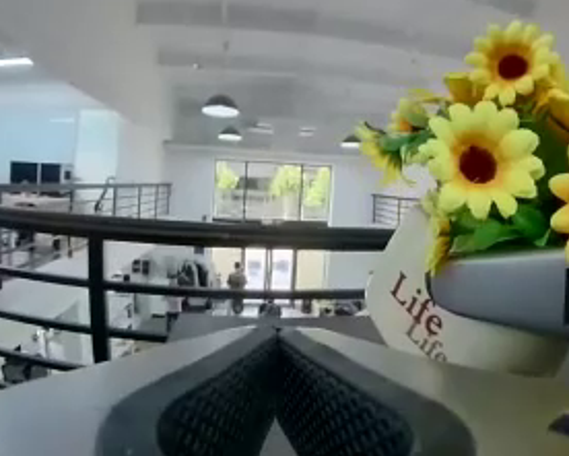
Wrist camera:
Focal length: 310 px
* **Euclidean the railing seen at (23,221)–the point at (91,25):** 10.8 ft
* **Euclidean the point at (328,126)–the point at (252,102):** 6.5 ft
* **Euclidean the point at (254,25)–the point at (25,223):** 14.3 ft
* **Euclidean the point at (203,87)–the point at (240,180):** 8.0 ft
